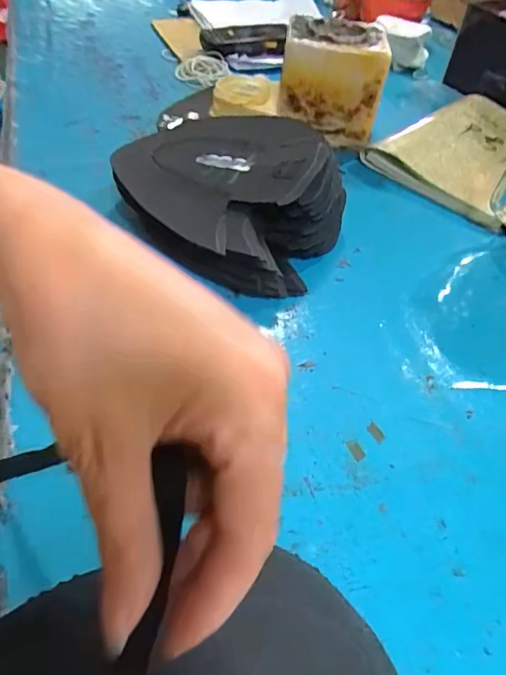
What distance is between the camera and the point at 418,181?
51.9cm

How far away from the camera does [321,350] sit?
364 millimetres

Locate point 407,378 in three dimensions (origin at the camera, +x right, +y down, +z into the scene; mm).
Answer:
(119, 32, 354)

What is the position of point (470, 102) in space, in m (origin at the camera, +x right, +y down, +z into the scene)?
(0.309, -0.334, 0.653)

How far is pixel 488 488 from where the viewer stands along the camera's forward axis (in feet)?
0.976

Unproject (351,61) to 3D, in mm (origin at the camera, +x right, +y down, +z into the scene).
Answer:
(107, -299, 499)

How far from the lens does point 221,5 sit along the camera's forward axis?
96.0cm

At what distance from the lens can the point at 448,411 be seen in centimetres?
33.5

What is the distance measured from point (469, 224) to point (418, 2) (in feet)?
2.155

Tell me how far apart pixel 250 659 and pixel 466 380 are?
0.853ft

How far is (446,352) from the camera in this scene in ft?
1.221

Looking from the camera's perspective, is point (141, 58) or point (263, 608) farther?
point (141, 58)

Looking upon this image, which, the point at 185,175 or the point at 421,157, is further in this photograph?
the point at 421,157

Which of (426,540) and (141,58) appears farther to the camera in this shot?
(141,58)

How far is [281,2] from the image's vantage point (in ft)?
3.321

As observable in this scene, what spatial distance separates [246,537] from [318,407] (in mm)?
207

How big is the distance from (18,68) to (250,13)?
556 millimetres

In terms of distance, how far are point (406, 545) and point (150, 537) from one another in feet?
0.634

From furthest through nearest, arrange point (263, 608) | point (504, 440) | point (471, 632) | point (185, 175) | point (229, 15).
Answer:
point (229, 15) → point (185, 175) → point (504, 440) → point (471, 632) → point (263, 608)

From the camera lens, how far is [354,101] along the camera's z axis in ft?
1.755

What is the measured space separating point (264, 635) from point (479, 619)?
137 millimetres

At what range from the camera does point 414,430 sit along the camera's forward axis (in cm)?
32.3

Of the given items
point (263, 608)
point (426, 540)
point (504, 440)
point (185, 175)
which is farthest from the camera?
point (185, 175)
